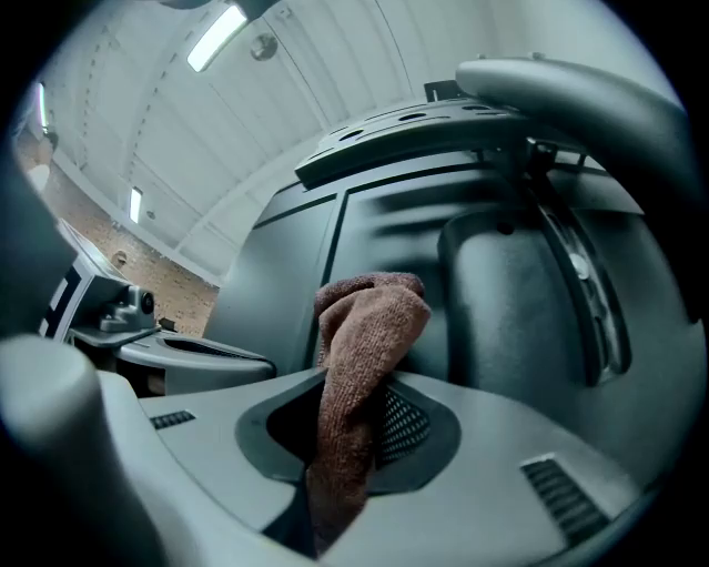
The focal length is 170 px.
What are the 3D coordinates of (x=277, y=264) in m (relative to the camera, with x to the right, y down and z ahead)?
(-0.108, -0.027, 0.224)

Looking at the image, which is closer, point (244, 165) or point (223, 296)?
point (223, 296)

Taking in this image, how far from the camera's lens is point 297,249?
219 millimetres

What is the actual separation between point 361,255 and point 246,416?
0.494ft

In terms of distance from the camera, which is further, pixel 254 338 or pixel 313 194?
pixel 313 194

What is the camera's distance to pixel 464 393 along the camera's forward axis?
5.5 centimetres

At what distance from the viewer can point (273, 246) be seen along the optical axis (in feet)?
0.835

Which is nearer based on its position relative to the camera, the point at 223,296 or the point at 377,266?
the point at 377,266

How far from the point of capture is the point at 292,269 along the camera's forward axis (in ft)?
0.668

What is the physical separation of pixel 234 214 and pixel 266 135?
136.0 centimetres

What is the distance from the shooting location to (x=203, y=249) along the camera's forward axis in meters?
2.769

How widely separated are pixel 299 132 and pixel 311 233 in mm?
1634

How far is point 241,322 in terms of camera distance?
0.204 metres

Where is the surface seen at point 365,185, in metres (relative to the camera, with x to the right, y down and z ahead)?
(0.016, -0.145, 0.227)

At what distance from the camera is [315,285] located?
0.562ft

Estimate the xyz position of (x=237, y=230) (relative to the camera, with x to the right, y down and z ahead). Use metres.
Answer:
(-1.901, -0.870, 2.346)

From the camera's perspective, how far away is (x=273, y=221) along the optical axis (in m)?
0.308

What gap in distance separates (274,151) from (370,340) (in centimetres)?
196.6

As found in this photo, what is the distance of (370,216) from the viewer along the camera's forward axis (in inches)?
7.45

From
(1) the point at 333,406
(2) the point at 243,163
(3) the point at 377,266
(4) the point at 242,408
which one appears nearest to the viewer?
(4) the point at 242,408

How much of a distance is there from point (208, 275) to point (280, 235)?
464.4 centimetres

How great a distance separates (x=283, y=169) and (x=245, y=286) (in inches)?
71.76

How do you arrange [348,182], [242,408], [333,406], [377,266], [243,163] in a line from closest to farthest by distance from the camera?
[242,408] < [333,406] < [377,266] < [348,182] < [243,163]
